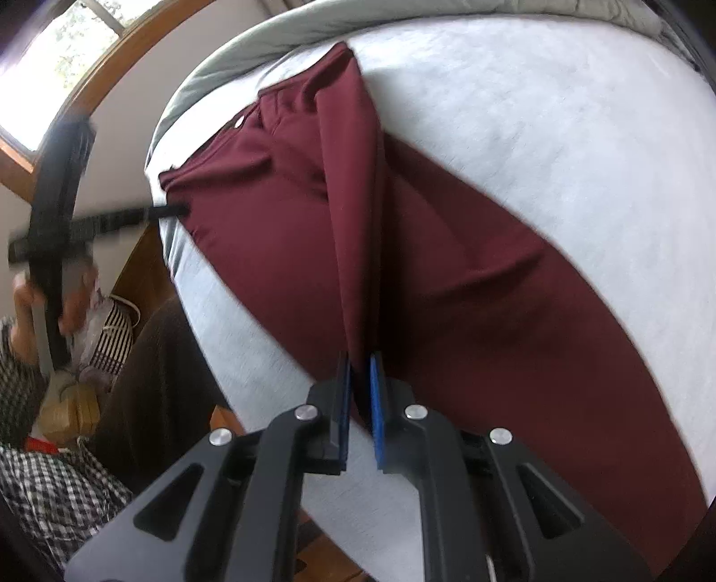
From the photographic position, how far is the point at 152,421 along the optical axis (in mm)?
232

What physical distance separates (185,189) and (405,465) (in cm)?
40.8

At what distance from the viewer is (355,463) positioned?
6.35 inches

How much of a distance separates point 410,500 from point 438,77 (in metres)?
0.45

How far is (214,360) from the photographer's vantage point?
0.23 meters

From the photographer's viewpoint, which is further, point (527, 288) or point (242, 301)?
point (242, 301)

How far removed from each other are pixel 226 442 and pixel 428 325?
134 millimetres

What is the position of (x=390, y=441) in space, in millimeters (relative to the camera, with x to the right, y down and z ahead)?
(9, 43, 72)

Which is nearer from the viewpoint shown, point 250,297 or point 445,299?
point 445,299

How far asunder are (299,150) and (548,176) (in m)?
0.25

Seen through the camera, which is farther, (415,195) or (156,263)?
(156,263)

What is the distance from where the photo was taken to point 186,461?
0.05m

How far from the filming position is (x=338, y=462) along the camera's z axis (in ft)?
0.21

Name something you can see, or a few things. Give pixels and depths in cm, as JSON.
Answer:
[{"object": "pants", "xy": [448, 268], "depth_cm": 17.8}]

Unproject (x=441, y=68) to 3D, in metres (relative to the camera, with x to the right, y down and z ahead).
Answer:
(0.115, -0.320, 0.277)

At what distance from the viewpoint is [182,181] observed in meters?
0.32

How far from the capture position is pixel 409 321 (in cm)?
16.9

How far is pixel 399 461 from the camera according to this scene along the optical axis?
0.227 ft
